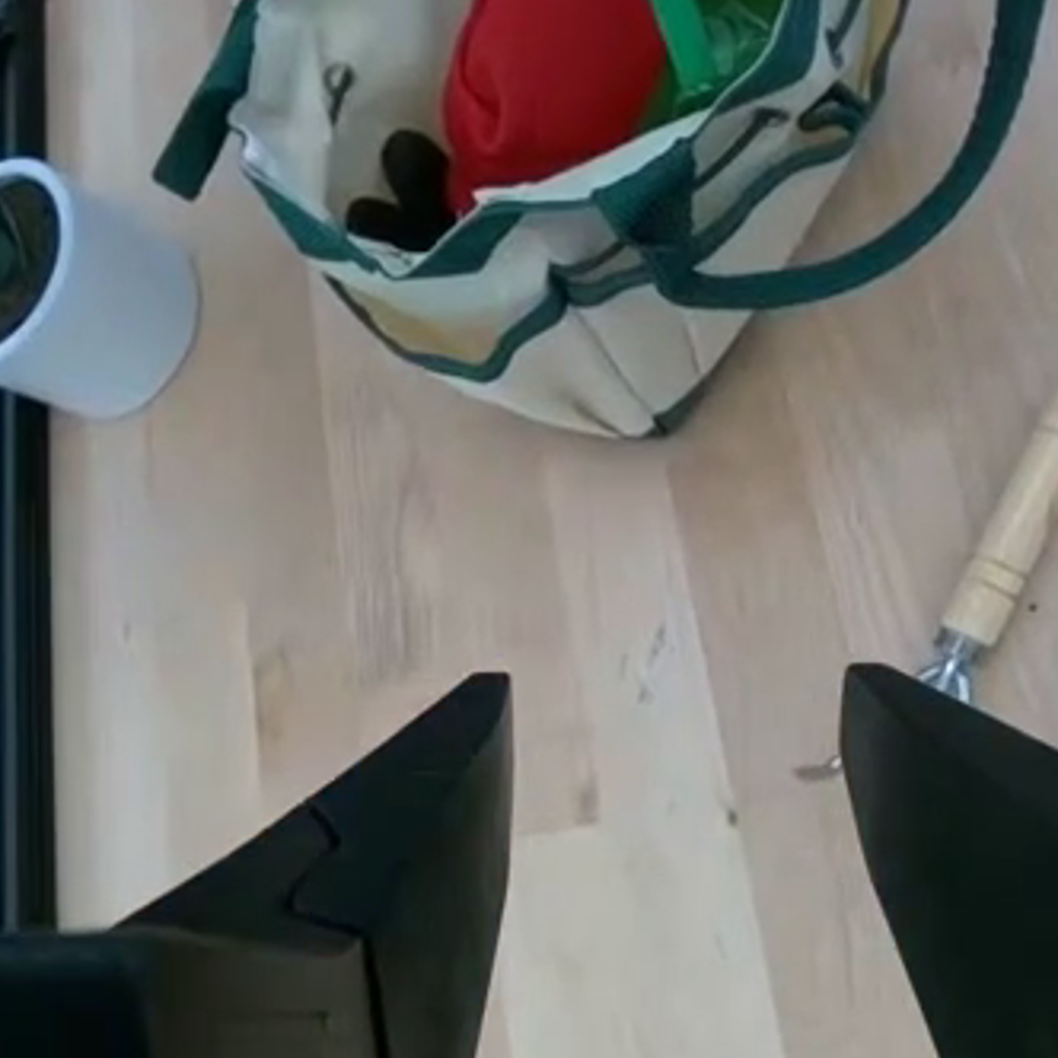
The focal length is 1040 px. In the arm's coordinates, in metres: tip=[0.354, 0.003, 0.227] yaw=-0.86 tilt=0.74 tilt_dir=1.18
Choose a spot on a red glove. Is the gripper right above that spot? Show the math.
Red glove: pixel (552, 81)
Where the gripper would land: (898, 789)
Offset right in the picture ≈ -0.065 m
Offset up in the picture ≈ 0.192 m
Picture right, in the arm's axes = (cos(yaw), sin(yaw)) = (cos(-0.86), sin(-0.86)) = (0.652, -0.758)
Picture up, in the arm's axes = (-sin(yaw), cos(yaw)) = (0.758, 0.652)
Move = offset right * picture right + offset up * picture up = -0.065 * (0.652, -0.758) + 0.192 * (0.758, 0.652) = (0.103, 0.174) m
Goal = tip + move = (0.354, 0.003) + (0.103, 0.174) = (0.457, 0.177) m
Length of the move = sqrt(0.103^2 + 0.174^2) = 0.202 m
Lined up (within 0.02 m)? 0.202 >= 0.02, so no
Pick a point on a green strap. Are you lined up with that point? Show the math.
Green strap: pixel (788, 288)
Where the gripper would land: (898, 789)
Offset right in the picture ≈ -0.009 m
Offset up in the picture ≈ 0.129 m
Picture right, in the arm's axes = (cos(yaw), sin(yaw)) = (cos(-0.86), sin(-0.86)) = (0.652, -0.758)
Picture up, in the arm's axes = (-sin(yaw), cos(yaw)) = (0.758, 0.652)
Move = offset right * picture right + offset up * picture up = -0.009 * (0.652, -0.758) + 0.129 * (0.758, 0.652) = (0.092, 0.091) m
Goal = tip + move = (0.354, 0.003) + (0.092, 0.091) = (0.446, 0.094) m
Length of the move = sqrt(0.092^2 + 0.091^2) = 0.129 m
Lined up (within 0.02 m)? 0.129 >= 0.02, so no
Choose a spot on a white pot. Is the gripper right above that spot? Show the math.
White pot: pixel (94, 355)
Where the gripper would land: (898, 789)
Offset right in the picture ≈ -0.309 m
Offset up in the picture ≈ 0.185 m
Picture right, in the arm's axes = (cos(yaw), sin(yaw)) = (cos(-0.86), sin(-0.86)) = (0.652, -0.758)
Picture up, in the arm's axes = (-sin(yaw), cos(yaw)) = (0.758, 0.652)
Move = offset right * picture right + offset up * picture up = -0.309 * (0.652, -0.758) + 0.185 * (0.758, 0.652) = (-0.061, 0.355) m
Goal = tip + move = (0.354, 0.003) + (-0.061, 0.355) = (0.293, 0.358) m
Length of the move = sqrt((-0.061)^2 + 0.355^2) = 0.360 m
Lined up (within 0.02 m)? 0.360 >= 0.02, so no
